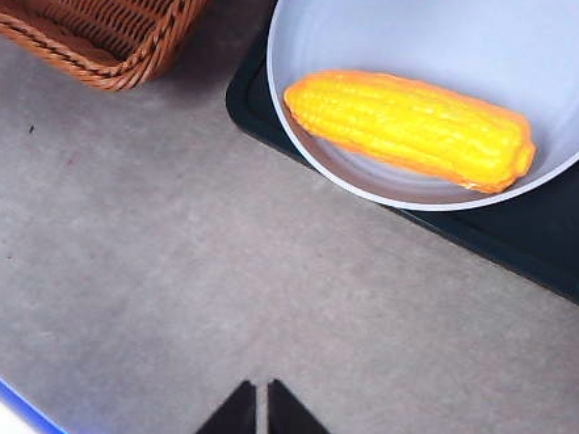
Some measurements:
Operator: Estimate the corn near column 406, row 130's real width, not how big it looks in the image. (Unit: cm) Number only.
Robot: 4.6
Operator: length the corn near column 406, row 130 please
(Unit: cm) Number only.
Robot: 13.7
